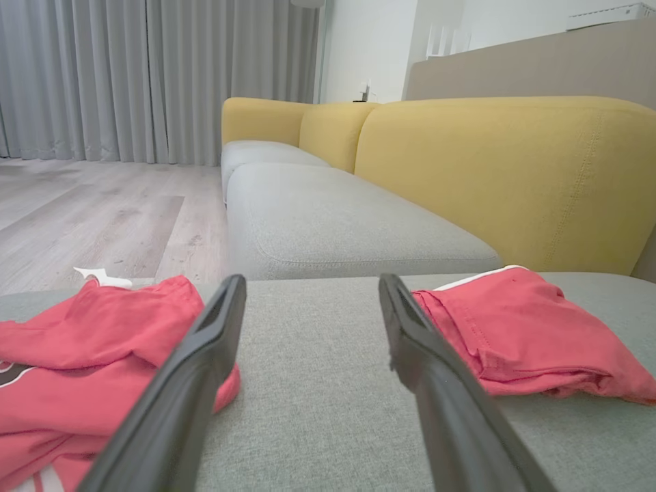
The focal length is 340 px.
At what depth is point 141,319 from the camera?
230 millimetres

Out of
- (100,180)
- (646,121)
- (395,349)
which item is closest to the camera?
(395,349)

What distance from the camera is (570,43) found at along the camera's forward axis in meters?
0.992

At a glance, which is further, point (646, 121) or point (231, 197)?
point (231, 197)

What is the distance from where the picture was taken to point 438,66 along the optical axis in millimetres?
1595

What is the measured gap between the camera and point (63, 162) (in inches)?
117.01

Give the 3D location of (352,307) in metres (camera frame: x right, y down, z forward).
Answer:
(0.028, 0.068, 0.367)

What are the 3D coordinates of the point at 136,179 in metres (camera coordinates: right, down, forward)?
(-1.526, -0.534, 2.597)

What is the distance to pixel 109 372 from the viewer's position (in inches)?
7.21

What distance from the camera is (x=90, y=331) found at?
212 millimetres

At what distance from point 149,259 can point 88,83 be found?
8.932 ft

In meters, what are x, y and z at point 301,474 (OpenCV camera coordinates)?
(-0.015, 0.132, 0.184)

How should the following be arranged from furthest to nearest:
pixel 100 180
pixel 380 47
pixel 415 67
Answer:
pixel 100 180, pixel 380 47, pixel 415 67

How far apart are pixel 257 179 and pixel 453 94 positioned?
0.967 m

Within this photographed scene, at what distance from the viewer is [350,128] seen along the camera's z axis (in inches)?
67.55

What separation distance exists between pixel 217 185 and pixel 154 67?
4.832 ft

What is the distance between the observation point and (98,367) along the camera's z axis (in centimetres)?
19.4

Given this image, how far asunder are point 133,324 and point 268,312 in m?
0.143

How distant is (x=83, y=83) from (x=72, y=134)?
47.5 cm

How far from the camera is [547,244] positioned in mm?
722

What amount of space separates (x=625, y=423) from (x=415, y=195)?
0.977 m

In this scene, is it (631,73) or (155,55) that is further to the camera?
(155,55)

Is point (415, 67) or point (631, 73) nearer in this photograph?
point (631, 73)
